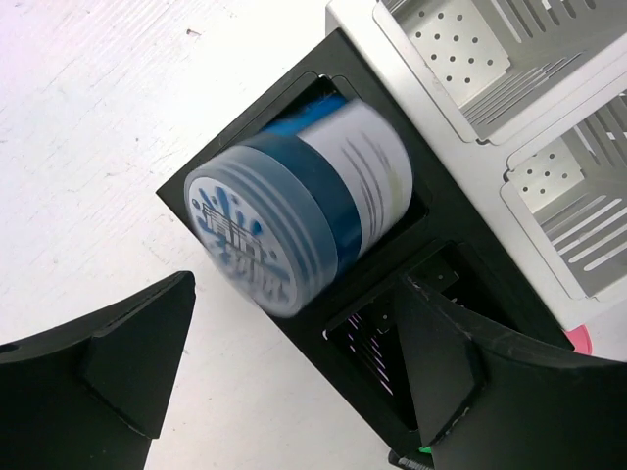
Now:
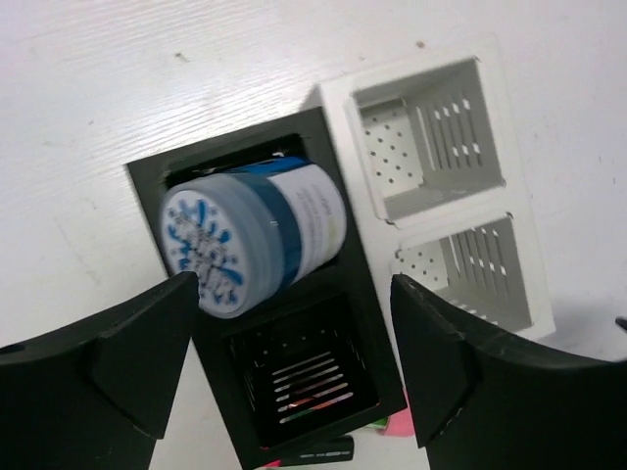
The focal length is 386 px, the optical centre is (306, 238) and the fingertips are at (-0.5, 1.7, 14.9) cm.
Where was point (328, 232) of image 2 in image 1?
[389, 185]
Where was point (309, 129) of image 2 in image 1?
[334, 63]
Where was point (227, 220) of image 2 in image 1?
[252, 208]
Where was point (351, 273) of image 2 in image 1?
[450, 217]
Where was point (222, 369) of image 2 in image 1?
[337, 365]
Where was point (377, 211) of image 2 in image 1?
[459, 133]
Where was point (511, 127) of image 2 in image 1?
out of view
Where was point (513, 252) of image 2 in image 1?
out of view
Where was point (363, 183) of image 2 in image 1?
[428, 101]
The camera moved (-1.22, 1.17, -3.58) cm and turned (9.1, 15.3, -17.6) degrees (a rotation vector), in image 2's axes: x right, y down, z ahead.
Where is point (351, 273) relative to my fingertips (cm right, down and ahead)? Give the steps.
In image 1: (450, 217)
Lens distortion: small
With the camera's turn undone = (450, 217) rotated by (-9.1, -15.3, 17.6) degrees = (334, 305)
Shift in y = 305 - 273 = 32 px
Pixels from centre = 305 - 238 = 67 px
Depth = (focal length * move down - pixels from centre * move ahead) / shift = (386 * 1.17 - 67 * (-3.58)) / 32 = (451.62 - (-239.86)) / 32 = 691.48 / 32 = 21.6 cm
Right of the camera = (x - centre x) * depth / focal length = (351 - 306) * 21.6 / 386 = 2.5 cm
Down from the camera = (y - centre y) * depth / focal length = (273 - 238) * 21.6 / 386 = 2.0 cm
Offset = (right, down, depth) - fingertips = (2.5, 2.0, 21.6) - (-0.5, 1.7, 14.9) = (3.0, 0.3, 6.7) cm
Would closing now pinch that exact spot? no
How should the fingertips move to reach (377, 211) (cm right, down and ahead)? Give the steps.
In image 1: (459, 133)
Lens distortion: small
With the camera's turn undone = (459, 133) rotated by (-9.1, -15.3, 17.6) degrees = (361, 232)
Shift in y = 232 - 211 = 21 px
Pixels from centre = 232 - 238 = -6 px
Depth = (focal length * move down - pixels from centre * move ahead) / shift = (386 * 1.17 - (-6) * (-3.58)) / 21 = (451.62 - 21.48) / 21 = 430.14 / 21 = 20.5 cm
Right of the camera = (x - centre x) * depth / focal length = (377 - 306) * 20.5 / 386 = 3.8 cm
Down from the camera = (y - centre y) * depth / focal length = (211 - 238) * 20.5 / 386 = -1.4 cm
Offset = (right, down, depth) - fingertips = (3.8, -1.4, 20.5) - (-0.5, 1.7, 14.9) = (4.3, -3.1, 5.6) cm
Would closing now pinch that exact spot? no
